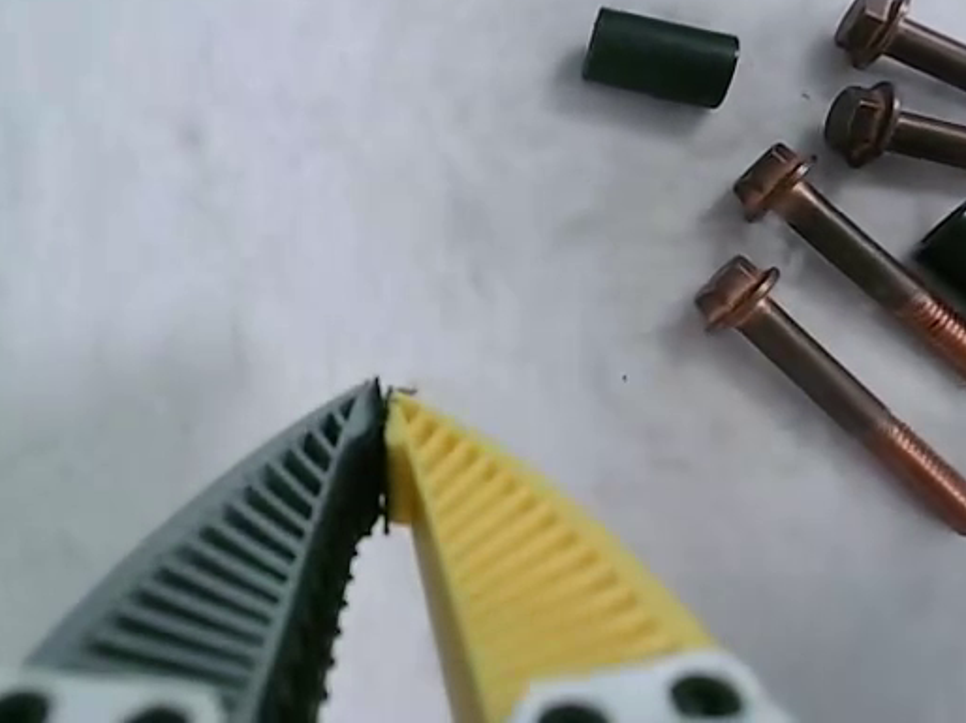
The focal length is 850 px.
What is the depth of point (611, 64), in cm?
18.7
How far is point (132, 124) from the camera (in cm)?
18.9
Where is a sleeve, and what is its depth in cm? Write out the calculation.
Location: (662, 57)
Opposite edges: (589, 43), (732, 75)
Size in pixels = √((732 - 589)² + (75 - 43)²) = 147 px
True size ≈ 3.1 cm
Depth = focal length · true size / size in pixels = 850 · 3.1 / 147 = 17.9 cm
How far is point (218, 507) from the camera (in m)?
0.102
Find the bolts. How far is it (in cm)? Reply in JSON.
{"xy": [835, 378], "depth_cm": 16.7}
